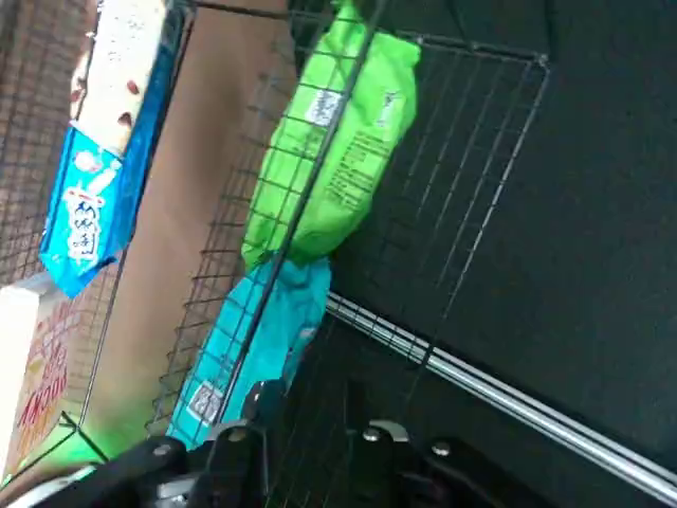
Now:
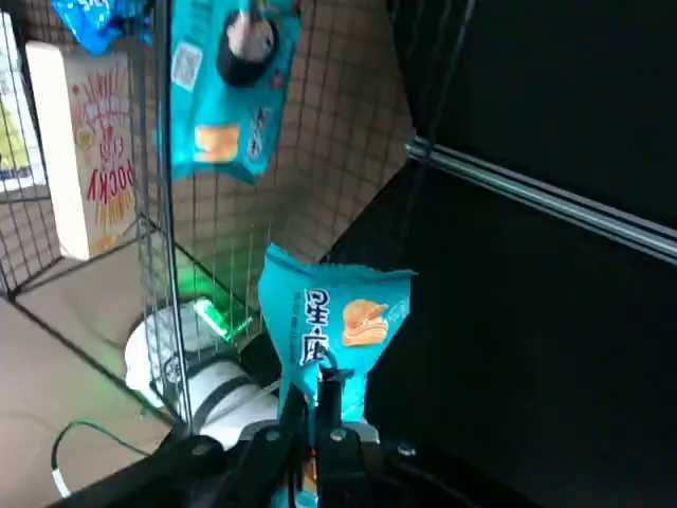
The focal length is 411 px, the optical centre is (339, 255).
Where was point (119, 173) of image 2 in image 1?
[54, 385]
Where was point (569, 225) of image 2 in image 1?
[456, 388]
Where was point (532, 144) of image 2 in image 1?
[426, 314]
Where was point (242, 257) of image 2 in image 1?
[144, 417]
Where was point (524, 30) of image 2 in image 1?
[421, 231]
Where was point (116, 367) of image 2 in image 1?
out of view
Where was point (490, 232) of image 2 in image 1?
[390, 389]
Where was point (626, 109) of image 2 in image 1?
[497, 302]
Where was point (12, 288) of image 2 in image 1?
out of view
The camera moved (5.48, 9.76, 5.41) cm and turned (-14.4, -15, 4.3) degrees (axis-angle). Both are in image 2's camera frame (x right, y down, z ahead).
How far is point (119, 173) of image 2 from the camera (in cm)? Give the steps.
Same point in image 1: (54, 385)
Lens distortion: small
Corrected for the turn = (54, 385) rotated by (14.4, 15, -4.3) degrees = (205, 282)
Parallax in y = 282 - 173 = 109 px
Pixels from centre = 282 - 255 = 27 px
Depth = (focal length · move down - pixels from centre · move ahead) / parallax = (411 · 9.76 - 27 · 5.41) / 109 = (4011.36 - 146.07) / 109 = 3865.29 / 109 = 35.5 cm
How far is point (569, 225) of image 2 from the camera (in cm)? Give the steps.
Same point in image 1: (456, 388)
Lens distortion: small
Corrected for the turn = (456, 388) rotated by (14.4, 15, -4.3) degrees = (583, 275)
Parallax in y = 275 - 225 = 50 px
Pixels from centre = 275 - 255 = 20 px
Depth = (focal length · move down - pixels from centre · move ahead) / parallax = (411 · 9.76 - 20 · 5.41) / 50 = (4011.36 - 108.2) / 50 = 3903.16 / 50 = 78.1 cm
